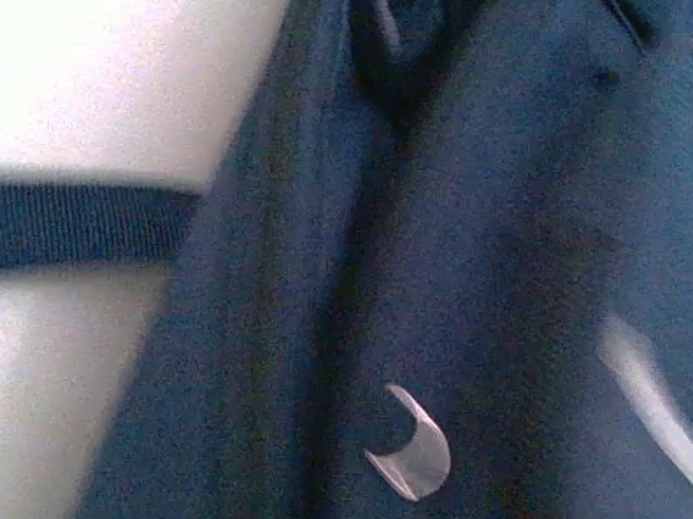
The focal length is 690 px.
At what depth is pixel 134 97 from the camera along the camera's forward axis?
0.188 m

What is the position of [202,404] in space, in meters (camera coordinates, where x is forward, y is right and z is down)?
(0.148, -0.030, 0.031)

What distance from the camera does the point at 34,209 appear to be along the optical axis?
169 mm

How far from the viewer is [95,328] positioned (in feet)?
0.570

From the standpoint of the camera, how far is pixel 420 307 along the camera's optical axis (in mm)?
157

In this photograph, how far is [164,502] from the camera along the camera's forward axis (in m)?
0.142

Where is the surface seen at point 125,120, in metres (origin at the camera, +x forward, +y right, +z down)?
(0.186, -0.057, -0.036)

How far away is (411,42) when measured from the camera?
18.8cm

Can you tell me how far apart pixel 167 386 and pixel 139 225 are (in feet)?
0.171

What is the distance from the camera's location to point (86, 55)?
0.182 meters

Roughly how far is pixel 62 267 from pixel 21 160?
0.026m

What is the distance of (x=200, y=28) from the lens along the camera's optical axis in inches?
7.97

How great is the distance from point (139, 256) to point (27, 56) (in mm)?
53

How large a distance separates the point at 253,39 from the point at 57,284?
9.3cm

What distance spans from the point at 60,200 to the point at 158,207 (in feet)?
0.080

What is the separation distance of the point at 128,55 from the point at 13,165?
0.043m

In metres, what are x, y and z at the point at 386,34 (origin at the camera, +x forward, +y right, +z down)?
(0.181, 0.011, -0.058)

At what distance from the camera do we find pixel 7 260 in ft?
0.539
